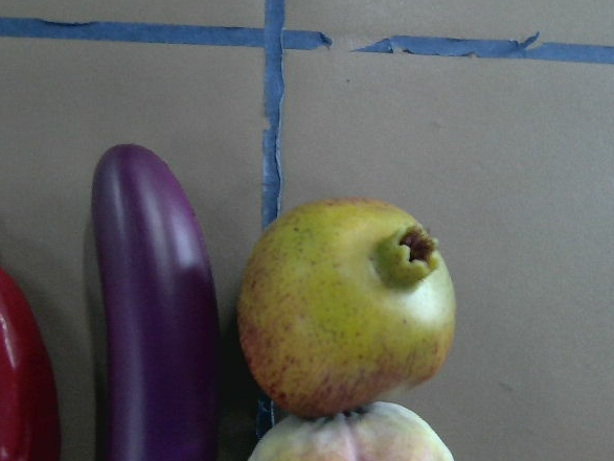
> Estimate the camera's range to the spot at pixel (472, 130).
24.1 cm
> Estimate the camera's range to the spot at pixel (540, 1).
25.8 cm
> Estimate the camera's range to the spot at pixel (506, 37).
25.2 cm
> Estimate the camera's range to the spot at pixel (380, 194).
23.1 cm
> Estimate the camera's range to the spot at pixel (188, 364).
17.5 cm
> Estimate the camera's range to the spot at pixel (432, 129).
23.9 cm
